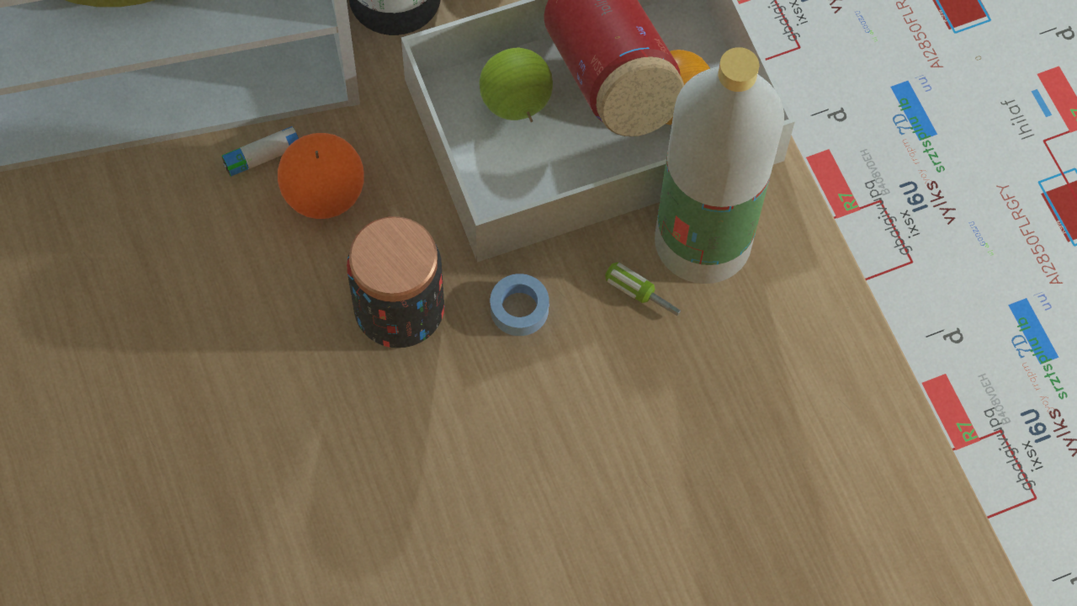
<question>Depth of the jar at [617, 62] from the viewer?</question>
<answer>1.75 metres</answer>
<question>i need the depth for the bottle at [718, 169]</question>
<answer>1.62 metres</answer>
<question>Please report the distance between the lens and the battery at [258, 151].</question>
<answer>1.85 metres</answer>
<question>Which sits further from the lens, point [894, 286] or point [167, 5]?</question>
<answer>point [894, 286]</answer>
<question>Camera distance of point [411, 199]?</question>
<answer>1.85 metres</answer>
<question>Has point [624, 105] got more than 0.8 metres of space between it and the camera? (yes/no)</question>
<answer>yes</answer>
